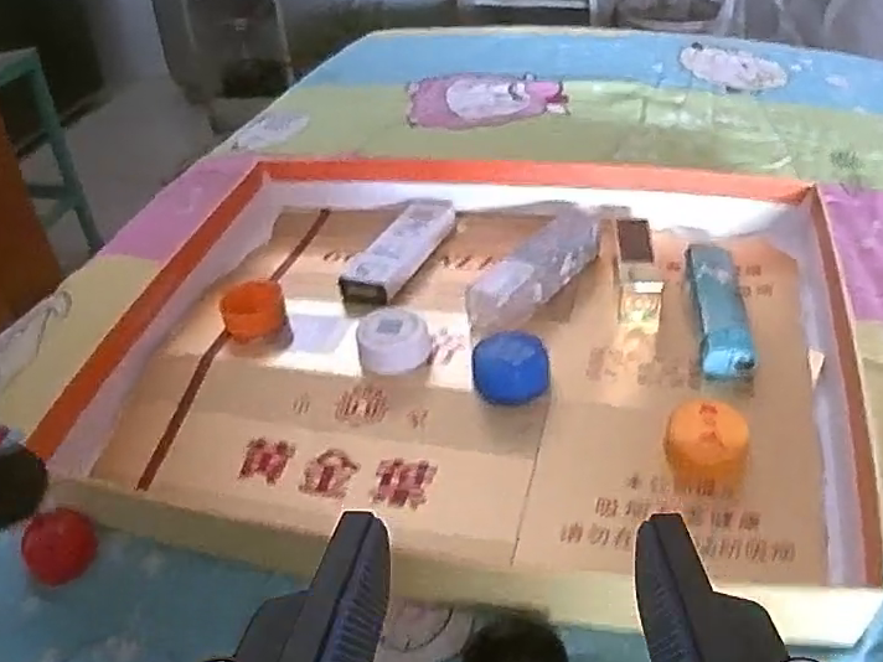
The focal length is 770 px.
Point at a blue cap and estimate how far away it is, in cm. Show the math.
Location: (511, 370)
Edge pixels: (470, 368), (550, 368)
Span in pixels = 550 - 470 = 80 px
Actual span: about 2.9 cm
Distance from the camera = focal length * actual span / span in pixels = 770 * 2.9 / 80 = 27.9 cm
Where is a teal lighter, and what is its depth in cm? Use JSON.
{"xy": [716, 314], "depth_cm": 30.4}
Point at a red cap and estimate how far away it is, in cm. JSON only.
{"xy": [58, 543], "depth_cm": 23.5}
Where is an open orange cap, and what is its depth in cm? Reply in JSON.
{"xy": [254, 311], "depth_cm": 32.3}
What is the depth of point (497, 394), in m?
0.284
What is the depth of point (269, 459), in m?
0.276
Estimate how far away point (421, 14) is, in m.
1.948
